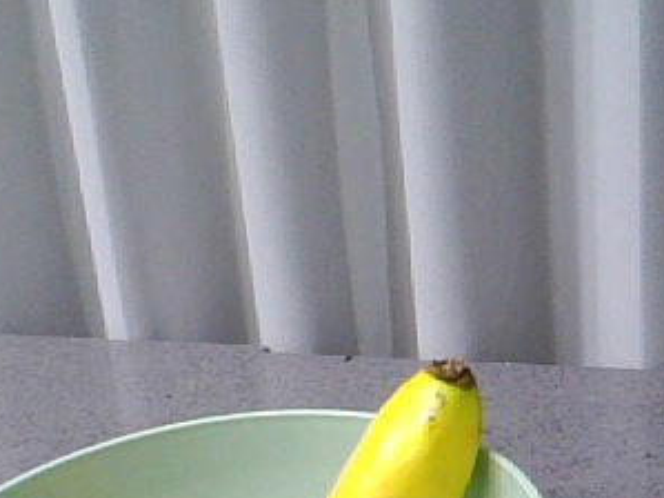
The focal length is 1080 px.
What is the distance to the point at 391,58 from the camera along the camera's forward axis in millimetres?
730

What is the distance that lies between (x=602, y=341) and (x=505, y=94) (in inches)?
6.90

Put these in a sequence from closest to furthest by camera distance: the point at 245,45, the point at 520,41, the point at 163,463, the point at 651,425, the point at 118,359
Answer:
1. the point at 163,463
2. the point at 651,425
3. the point at 520,41
4. the point at 245,45
5. the point at 118,359

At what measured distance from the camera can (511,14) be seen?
2.243 feet

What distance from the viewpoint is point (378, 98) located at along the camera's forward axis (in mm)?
741

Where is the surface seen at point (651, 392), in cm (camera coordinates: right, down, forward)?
(19.6, 8.8, 65.5)

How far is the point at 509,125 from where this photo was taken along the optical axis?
2.309 ft

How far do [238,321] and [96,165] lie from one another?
0.515ft

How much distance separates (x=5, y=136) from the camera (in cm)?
86.3

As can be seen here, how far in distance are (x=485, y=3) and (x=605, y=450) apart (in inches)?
11.30

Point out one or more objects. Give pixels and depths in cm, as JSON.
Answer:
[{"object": "banana", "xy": [400, 476], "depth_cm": 35.1}]

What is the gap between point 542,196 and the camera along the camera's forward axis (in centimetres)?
71.1

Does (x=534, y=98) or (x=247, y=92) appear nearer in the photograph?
(x=534, y=98)

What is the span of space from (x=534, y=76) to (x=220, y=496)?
0.38 m

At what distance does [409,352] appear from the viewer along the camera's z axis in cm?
78.4

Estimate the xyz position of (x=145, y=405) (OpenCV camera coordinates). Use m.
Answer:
(-0.124, 0.105, 0.726)

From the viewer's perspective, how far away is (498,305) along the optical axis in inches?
29.22

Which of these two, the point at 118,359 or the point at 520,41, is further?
the point at 118,359
